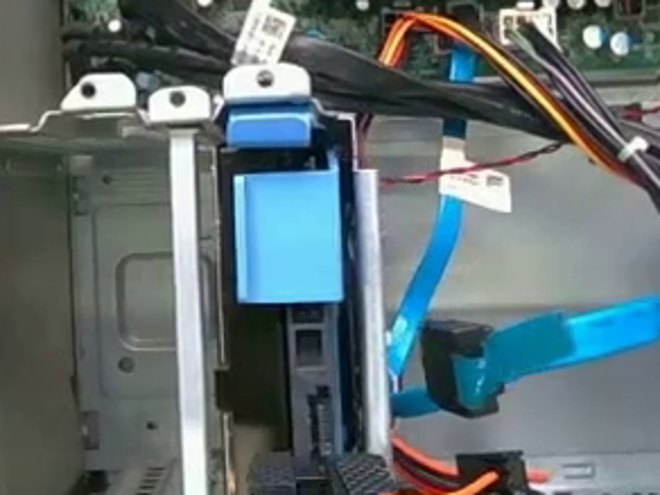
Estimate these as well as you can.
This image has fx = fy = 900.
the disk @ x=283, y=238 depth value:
180 millimetres.
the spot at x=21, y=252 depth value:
269 millimetres.
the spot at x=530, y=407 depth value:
346 millimetres.
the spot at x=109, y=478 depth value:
338 millimetres.
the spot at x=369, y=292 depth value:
192 millimetres.
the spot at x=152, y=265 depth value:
334 millimetres.
